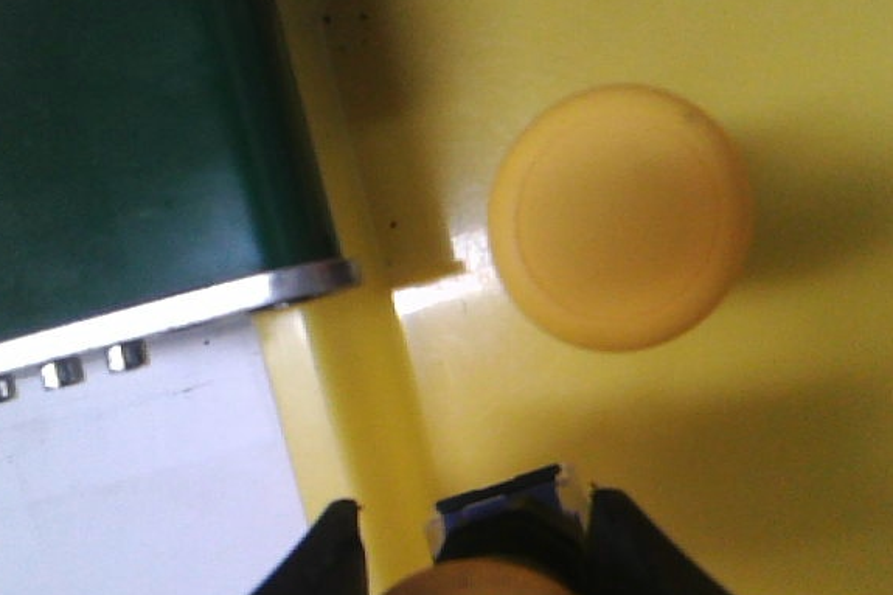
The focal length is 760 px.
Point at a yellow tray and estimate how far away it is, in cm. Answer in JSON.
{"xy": [794, 435], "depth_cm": 18.5}
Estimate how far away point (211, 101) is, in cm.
13.0
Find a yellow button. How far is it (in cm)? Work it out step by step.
Pixel: (621, 201)
Edge pixels: (620, 86), (620, 348)
Size in pixels = 348 - 86 = 262 px
True size: about 3.9 cm
Distance from the camera = focal length * true size / size in pixels = 760 * 3.9 / 262 = 11.3 cm
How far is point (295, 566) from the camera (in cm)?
9.2
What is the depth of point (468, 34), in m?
0.189
